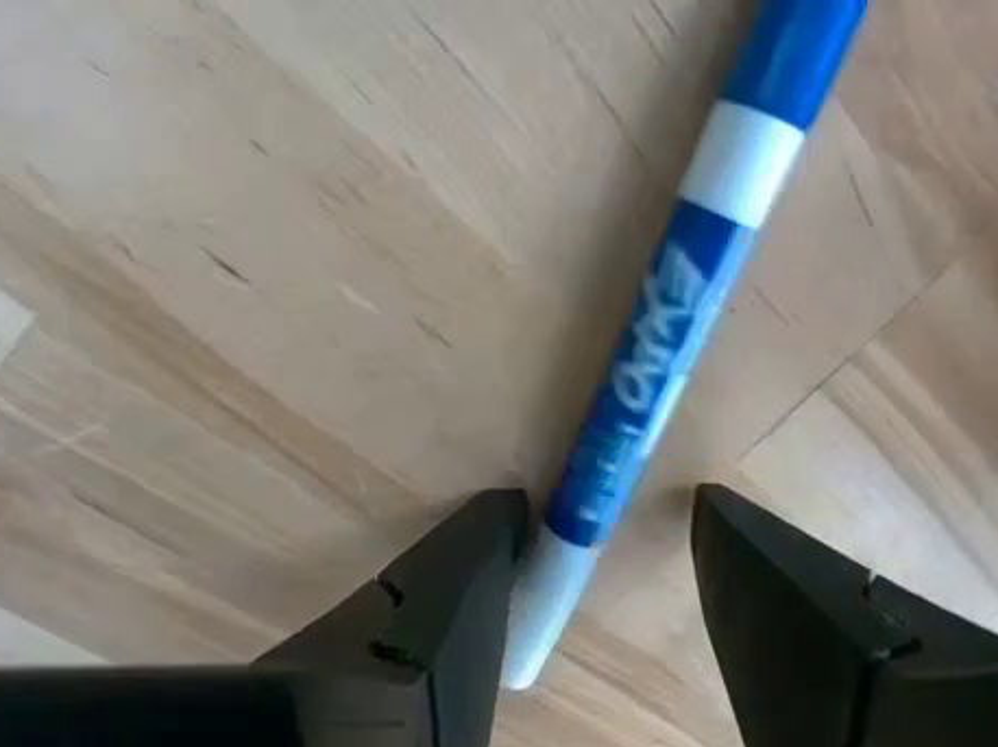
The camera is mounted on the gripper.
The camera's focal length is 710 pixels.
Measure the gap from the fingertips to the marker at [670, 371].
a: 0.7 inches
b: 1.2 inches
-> b: 1.2 inches
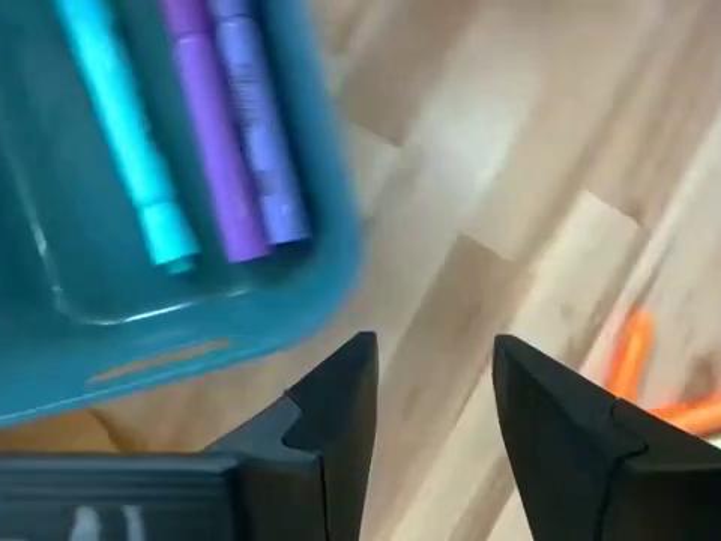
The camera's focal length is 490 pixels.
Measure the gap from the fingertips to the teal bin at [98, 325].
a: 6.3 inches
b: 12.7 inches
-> a: 6.3 inches
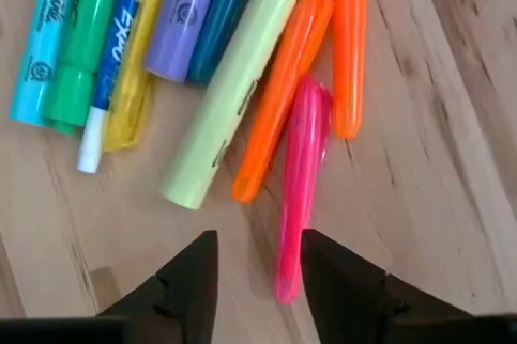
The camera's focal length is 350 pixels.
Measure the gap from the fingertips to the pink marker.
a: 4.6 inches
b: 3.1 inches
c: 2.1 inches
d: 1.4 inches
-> d: 1.4 inches
